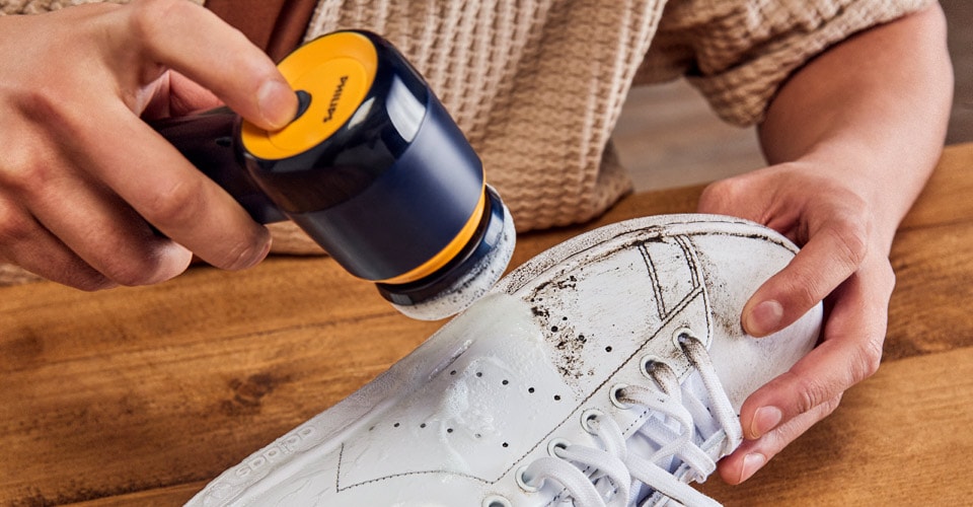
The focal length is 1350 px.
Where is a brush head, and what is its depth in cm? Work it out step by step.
Location: (460, 270)
Opposite edges: (405, 315), (513, 224)
Size in the image = sqrt((513 - 405)^2 + (315 - 224)^2) = 141 px
Physical size: about 5.0 cm
Distance = focal length * physical size / size in the image = 1350 * 5.0 / 141 = 47.9 cm
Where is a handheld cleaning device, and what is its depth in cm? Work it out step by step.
Location: (364, 173)
Opposite edges: (215, 110), (504, 268)
Size in the image = sqrt((504 - 215)^2 + (268 - 110)^2) = 329 px
Physical size: about 11.0 cm
Distance = focal length * physical size / size in the image = 1350 * 11.0 / 329 = 45.1 cm
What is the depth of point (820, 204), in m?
0.602
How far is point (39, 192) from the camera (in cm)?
47.3
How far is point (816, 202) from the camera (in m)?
0.606
